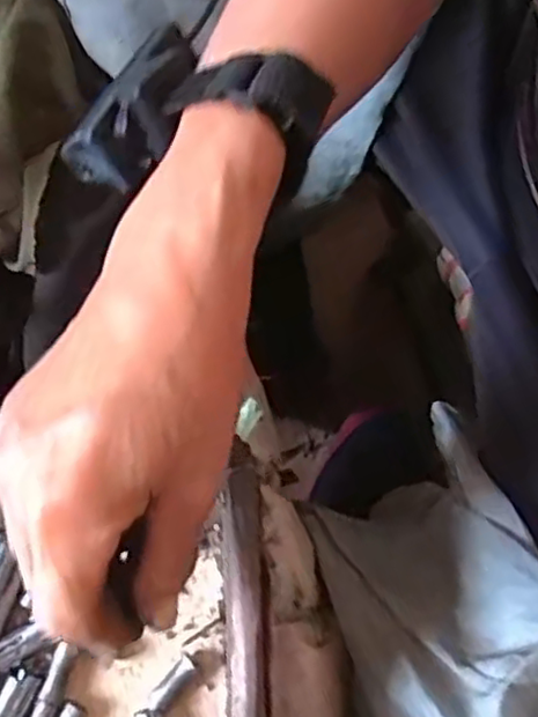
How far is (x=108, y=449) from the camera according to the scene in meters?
0.204

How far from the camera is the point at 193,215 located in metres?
0.223

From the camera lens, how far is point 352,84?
0.308 meters

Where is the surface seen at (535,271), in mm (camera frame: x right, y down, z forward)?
(137, -47, 390)

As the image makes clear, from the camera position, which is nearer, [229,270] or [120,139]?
[229,270]

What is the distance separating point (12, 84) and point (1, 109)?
0.017 metres

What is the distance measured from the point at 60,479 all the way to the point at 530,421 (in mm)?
264

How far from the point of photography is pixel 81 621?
0.722 feet

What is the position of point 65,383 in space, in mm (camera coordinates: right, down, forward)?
(-61, 7, 214)

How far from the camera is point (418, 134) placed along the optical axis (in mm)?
418

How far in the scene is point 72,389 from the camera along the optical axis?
0.212 meters

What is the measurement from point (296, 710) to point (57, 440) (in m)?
0.215

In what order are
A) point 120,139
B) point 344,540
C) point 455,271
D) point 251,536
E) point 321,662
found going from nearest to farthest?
point 120,139 < point 251,536 < point 321,662 < point 344,540 < point 455,271

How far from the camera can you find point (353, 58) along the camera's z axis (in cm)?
30.2

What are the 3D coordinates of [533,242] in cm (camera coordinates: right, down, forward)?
(13.7, -6.2, 38.9)

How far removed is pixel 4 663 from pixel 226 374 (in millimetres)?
198

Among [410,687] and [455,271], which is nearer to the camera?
[410,687]

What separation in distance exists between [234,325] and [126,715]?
20.9cm

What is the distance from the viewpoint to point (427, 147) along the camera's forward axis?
417mm

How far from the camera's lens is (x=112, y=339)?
0.215 meters

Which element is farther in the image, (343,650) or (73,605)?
(343,650)

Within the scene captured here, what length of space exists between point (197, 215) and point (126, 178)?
0.073m

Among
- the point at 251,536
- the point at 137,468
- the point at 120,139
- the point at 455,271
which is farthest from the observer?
the point at 455,271
